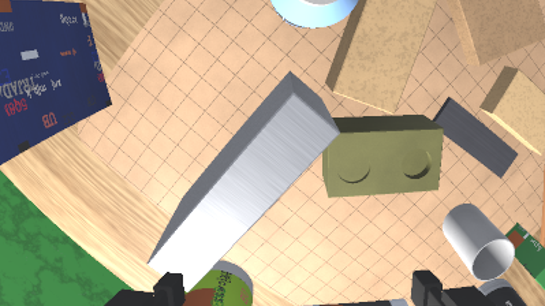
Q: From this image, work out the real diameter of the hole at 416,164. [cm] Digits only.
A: 2.2
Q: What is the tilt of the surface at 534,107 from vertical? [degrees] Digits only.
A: 90
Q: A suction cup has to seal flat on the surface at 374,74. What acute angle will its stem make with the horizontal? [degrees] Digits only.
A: 90
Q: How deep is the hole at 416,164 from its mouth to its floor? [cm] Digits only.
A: 0.7
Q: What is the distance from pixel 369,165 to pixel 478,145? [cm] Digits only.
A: 10.5
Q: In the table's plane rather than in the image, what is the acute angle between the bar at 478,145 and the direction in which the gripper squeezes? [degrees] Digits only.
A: 33
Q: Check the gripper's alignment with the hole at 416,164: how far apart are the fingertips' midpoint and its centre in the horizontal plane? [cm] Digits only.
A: 8.9
